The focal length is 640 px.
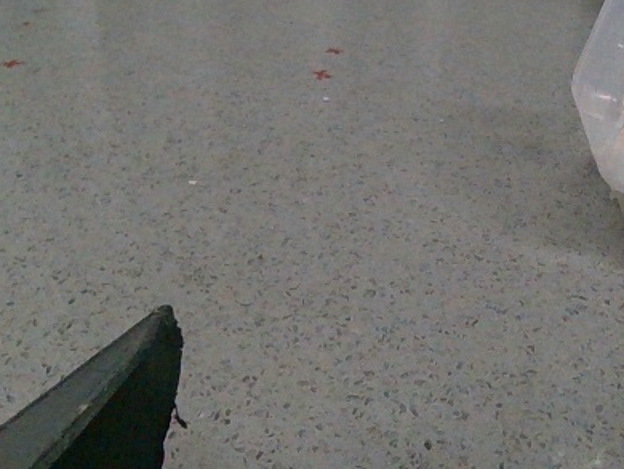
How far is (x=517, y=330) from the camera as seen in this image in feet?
0.77

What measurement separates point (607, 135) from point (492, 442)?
0.13m

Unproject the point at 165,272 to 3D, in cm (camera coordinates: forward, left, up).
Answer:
(26.6, 5.8, -1.5)

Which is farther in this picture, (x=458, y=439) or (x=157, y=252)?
(x=157, y=252)

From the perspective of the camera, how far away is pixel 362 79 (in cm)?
43.0

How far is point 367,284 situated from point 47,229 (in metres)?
0.14

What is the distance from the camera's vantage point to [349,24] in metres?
0.53

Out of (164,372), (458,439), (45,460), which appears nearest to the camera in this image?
(45,460)

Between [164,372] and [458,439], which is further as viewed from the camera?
[458,439]

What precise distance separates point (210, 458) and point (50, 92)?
0.969 feet

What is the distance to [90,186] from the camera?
0.32 metres

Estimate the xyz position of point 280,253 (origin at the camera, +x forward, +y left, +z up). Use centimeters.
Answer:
(27.5, 1.3, -0.8)

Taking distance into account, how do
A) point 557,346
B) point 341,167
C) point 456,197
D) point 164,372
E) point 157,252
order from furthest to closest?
1. point 341,167
2. point 456,197
3. point 157,252
4. point 557,346
5. point 164,372

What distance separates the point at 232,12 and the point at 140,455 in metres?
0.51

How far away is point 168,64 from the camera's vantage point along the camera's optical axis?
1.468 ft

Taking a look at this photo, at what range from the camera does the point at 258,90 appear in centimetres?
41.3

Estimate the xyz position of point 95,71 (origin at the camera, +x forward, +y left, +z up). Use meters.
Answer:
(0.438, 0.144, 0.110)

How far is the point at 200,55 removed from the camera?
1.517 feet

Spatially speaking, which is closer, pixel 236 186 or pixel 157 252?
pixel 157 252

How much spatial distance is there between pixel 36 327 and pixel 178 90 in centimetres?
21.1

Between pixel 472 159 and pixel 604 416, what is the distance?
0.17m

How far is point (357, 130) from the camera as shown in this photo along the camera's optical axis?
36.7cm

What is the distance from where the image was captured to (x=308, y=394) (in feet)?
0.70
